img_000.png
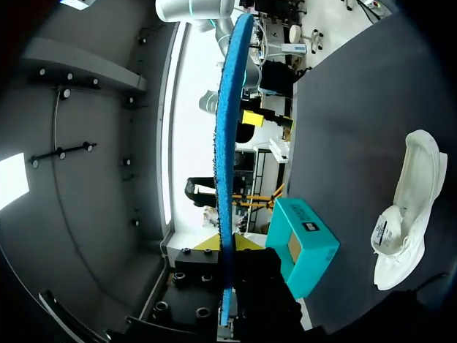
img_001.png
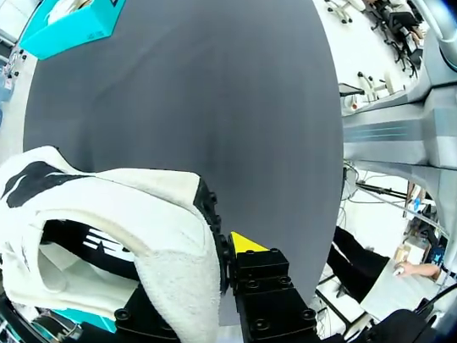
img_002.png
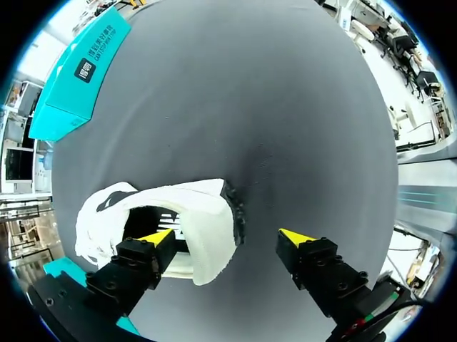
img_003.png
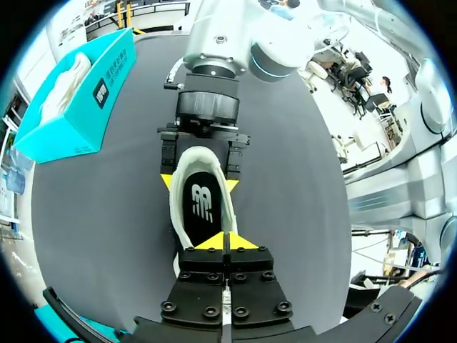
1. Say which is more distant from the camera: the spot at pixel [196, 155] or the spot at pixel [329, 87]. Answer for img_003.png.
The spot at pixel [329, 87].
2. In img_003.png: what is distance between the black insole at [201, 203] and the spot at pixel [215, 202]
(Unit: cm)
2 cm.
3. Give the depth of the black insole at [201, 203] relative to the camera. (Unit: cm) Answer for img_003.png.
23 cm.
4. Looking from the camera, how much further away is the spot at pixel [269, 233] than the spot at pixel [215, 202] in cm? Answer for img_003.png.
5 cm.
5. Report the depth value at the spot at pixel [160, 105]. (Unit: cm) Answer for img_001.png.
35 cm.
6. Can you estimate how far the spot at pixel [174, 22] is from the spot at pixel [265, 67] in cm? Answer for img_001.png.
27 cm.
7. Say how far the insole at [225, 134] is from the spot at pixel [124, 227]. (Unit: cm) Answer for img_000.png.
362 cm.
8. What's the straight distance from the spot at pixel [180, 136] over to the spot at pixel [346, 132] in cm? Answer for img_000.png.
319 cm.
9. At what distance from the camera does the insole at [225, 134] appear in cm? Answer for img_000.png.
6 cm.
